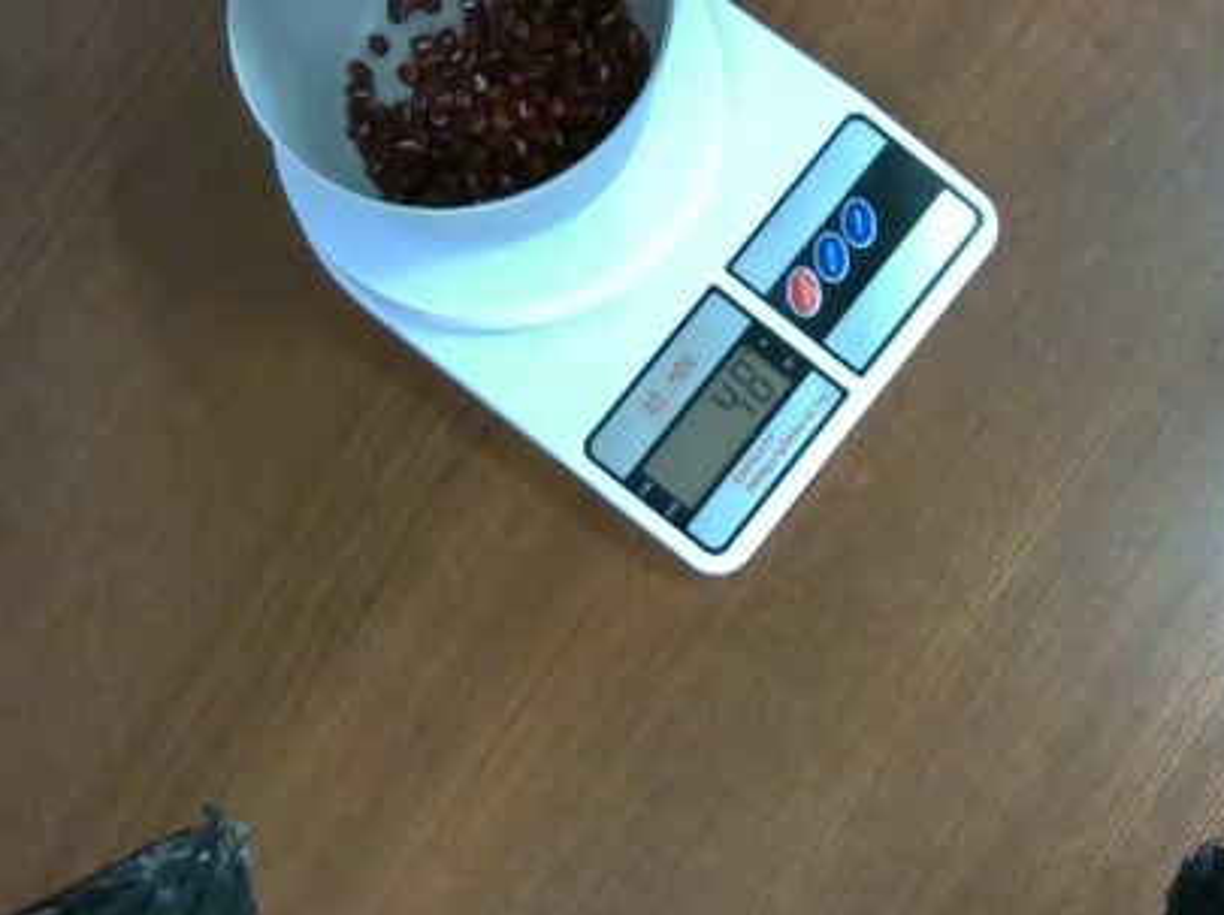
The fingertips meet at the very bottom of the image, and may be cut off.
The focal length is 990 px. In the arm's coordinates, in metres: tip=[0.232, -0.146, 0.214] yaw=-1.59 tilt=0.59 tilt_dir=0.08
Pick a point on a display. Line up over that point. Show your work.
Display: at (726, 418)
Spot straight below the gripper: (767, 741)
Gap right in the picture: about -0.013 m
Gap up in the picture: about 0.101 m
Picture right, in the arm's axes = (cos(yaw), sin(yaw)) = (cos(-1.59), sin(-1.59)) = (-0.019, -1.000)
Picture up, in the arm's axes = (-sin(yaw), cos(yaw)) = (1.000, -0.019)
Move = gap right * picture right + gap up * picture up = -0.013 * (-0.019, -1.000) + 0.101 * (1.000, -0.019) = (0.101, 0.011) m
Target = tip + move = (0.232, -0.146) + (0.101, 0.011) = (0.333, -0.135) m
Length of the move = sqrt(0.101^2 + 0.011^2) = 0.102 m
Lined up before the move (within 0.02 m)? 0.102 >= 0.02, so no
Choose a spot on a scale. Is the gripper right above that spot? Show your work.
Scale: at (684, 333)
Spot straight below the gripper: (767, 741)
Gap right in the picture: about -0.026 m
Gap up in the picture: about 0.128 m
Picture right, in the arm's axes = (cos(yaw), sin(yaw)) = (cos(-1.59), sin(-1.59)) = (-0.019, -1.000)
Picture up, in the arm's axes = (-sin(yaw), cos(yaw)) = (1.000, -0.019)
Move = gap right * picture right + gap up * picture up = -0.026 * (-0.019, -1.000) + 0.128 * (1.000, -0.019) = (0.128, 0.024) m
Target = tip + move = (0.232, -0.146) + (0.128, 0.024) = (0.360, -0.122) m
Length of the move = sqrt(0.128^2 + 0.024^2) = 0.130 m
Lined up (within 0.02 m)? 0.130 >= 0.02, so no
